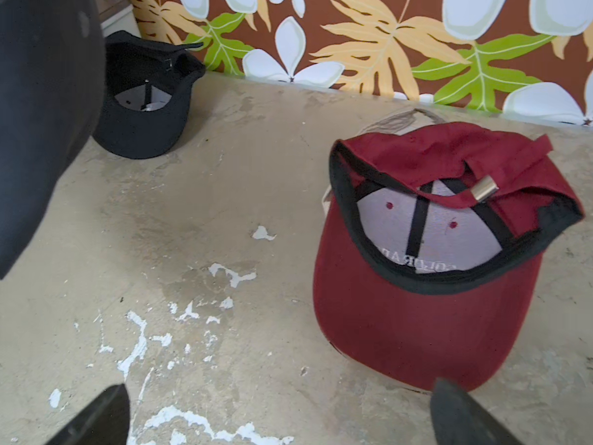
how long the red cap seen at (421, 330) in real life
In millimetres, please. Just the number.
238
How far away from the viewer does the red cap seen at (421, 330) sit? In millimetres, please. Just the number.
286
